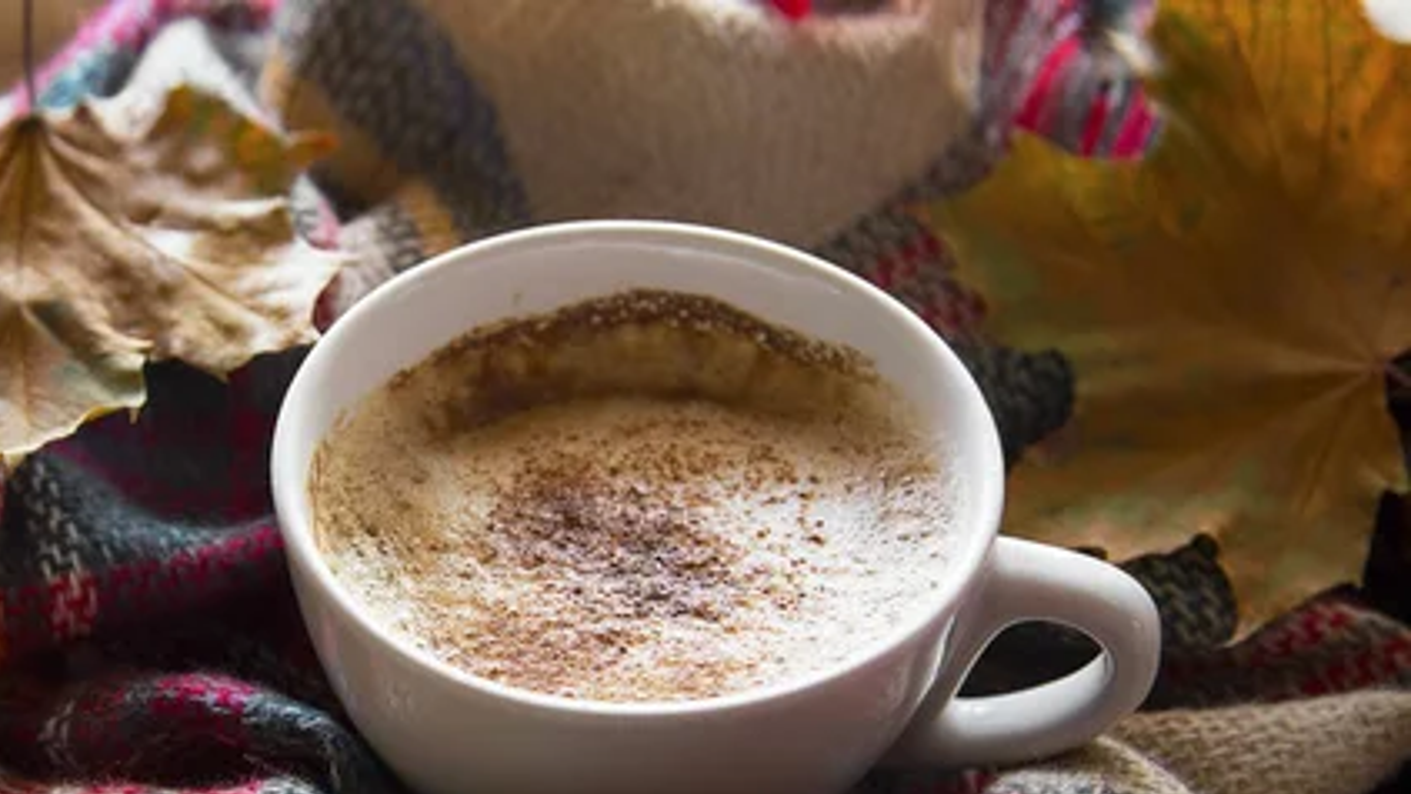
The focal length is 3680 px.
Longest side of the cup handle — how long? Reply in plain English.
Answer: It's 1.7 inches long.
Longest side of the cappuccino foam — how long? Reply in plain English.
Answer: It's 3.6 inches long.
Quick one: depth of the cup handle? Reply in plain English.
Answer: Its depth is about 20.3 inches.
From the camera's point of view, which is nearer: the white ceramic cup or the yellow autumn leaf at (x=11, y=261)? Reply in plain English.
Answer: I'd say the white ceramic cup.
How wide must the gripper open to fit around the cup handle? Reply in plain English.
Answer: I'd put it at 1.0 inches.
For this image, determine the depth of the cappuccino foam. Reply in plain English.
Answer: The cappuccino foam sits about 20.8 inches away.
